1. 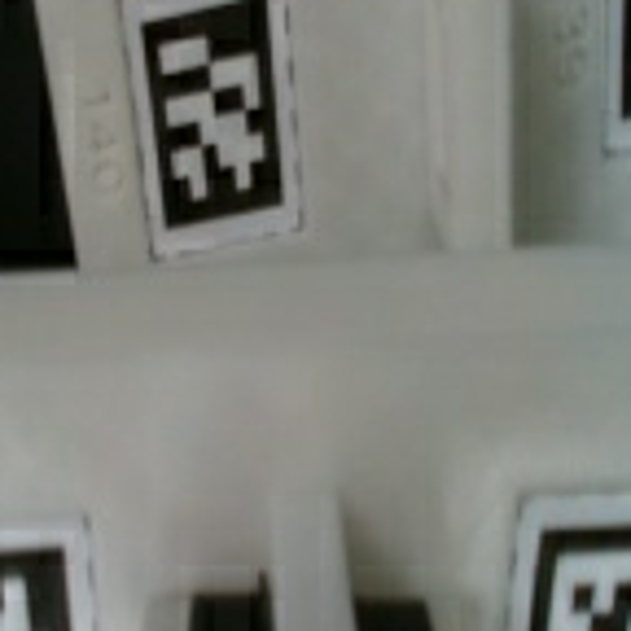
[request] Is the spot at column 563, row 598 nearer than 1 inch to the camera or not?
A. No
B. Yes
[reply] A
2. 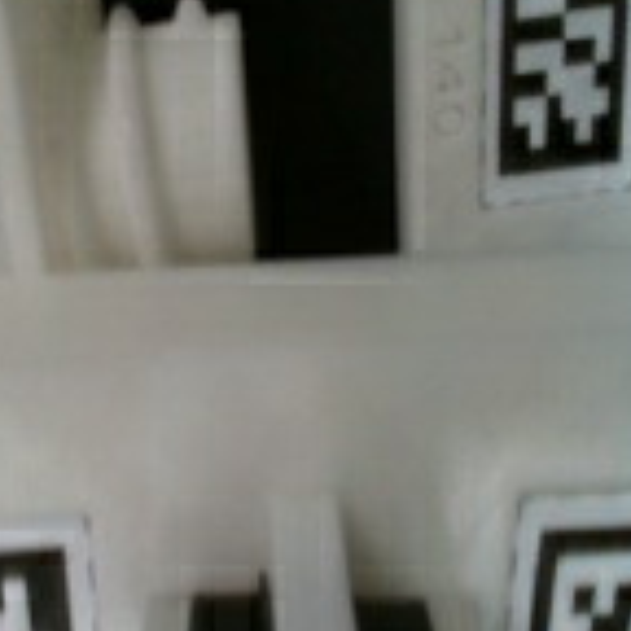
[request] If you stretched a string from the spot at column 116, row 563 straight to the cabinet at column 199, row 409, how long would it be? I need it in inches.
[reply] 0.6 inches
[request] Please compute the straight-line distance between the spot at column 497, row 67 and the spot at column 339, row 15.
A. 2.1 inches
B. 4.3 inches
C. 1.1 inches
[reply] C
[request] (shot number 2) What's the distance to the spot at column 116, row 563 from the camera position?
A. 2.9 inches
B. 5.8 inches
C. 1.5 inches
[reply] A
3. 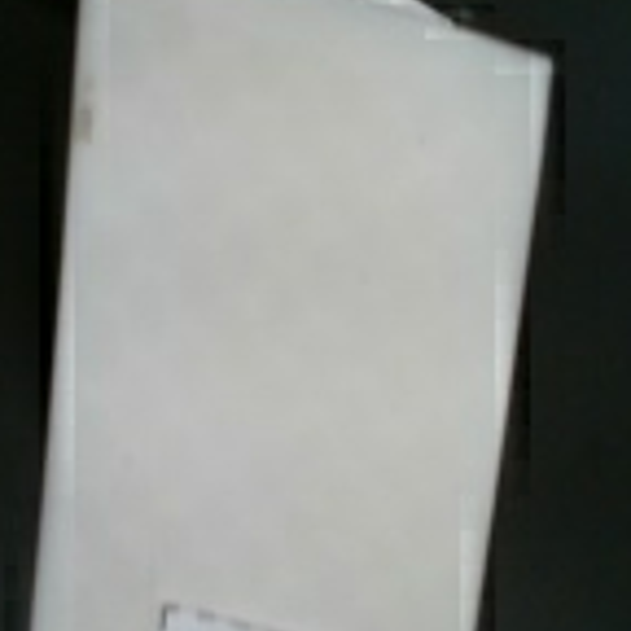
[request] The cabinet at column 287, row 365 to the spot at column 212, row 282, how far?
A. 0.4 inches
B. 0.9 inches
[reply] A
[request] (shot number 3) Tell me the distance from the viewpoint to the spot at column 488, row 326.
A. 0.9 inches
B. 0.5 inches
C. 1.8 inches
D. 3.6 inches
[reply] D
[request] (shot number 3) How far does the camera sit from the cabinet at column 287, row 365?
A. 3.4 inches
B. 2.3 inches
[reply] A
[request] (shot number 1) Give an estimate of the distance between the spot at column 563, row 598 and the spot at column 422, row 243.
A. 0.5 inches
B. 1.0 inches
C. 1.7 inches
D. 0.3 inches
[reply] C
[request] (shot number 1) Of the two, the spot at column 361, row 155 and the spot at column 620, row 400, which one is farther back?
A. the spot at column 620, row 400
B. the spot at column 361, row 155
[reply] B
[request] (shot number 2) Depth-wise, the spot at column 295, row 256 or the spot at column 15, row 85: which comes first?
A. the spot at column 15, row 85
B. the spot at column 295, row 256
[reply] A
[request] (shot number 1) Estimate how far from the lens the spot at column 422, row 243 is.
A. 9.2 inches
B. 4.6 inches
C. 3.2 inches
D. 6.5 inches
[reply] B
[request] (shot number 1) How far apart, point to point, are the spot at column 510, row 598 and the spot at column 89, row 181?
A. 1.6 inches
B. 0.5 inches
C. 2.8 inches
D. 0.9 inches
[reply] C
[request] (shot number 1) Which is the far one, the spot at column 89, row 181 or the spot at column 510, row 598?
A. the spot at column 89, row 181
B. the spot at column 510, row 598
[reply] A
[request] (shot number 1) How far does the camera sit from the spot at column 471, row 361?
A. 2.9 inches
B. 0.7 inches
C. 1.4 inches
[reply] A
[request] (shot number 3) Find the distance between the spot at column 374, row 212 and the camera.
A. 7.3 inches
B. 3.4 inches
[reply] B
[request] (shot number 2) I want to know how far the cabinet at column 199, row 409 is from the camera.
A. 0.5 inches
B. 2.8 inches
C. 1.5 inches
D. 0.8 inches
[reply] B
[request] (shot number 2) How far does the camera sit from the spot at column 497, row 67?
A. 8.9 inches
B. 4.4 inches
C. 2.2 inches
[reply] B
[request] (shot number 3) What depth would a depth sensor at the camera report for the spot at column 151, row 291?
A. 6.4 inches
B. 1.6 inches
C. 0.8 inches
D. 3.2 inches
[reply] D
